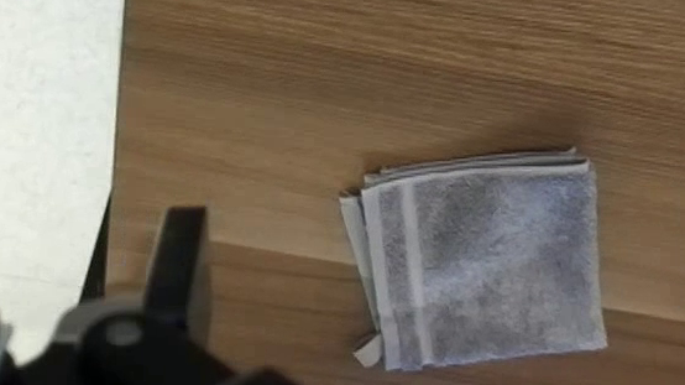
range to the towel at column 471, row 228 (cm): 69.5
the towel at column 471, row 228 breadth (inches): 7.2
